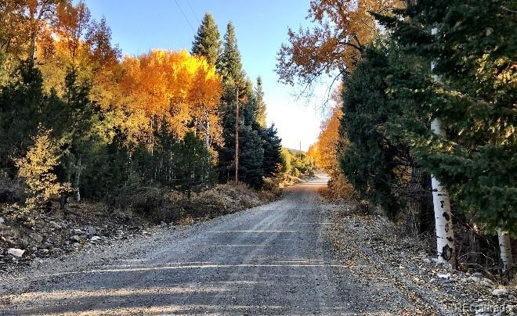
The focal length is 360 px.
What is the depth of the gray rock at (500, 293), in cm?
520.7
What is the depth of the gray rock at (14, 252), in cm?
799.6
